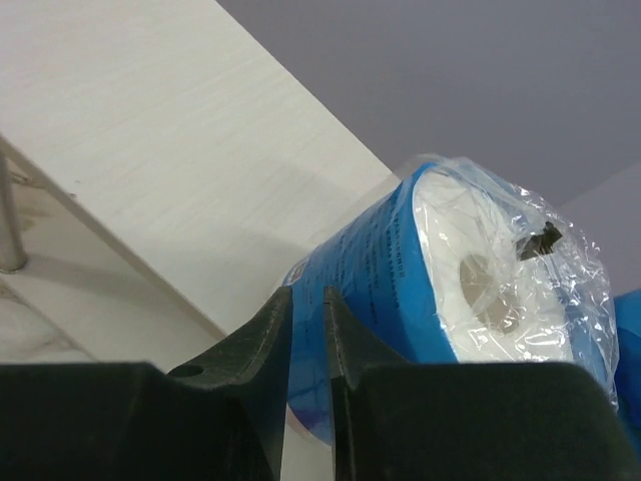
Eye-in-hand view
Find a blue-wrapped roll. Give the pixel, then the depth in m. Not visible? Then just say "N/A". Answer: (401, 272), 0.13m
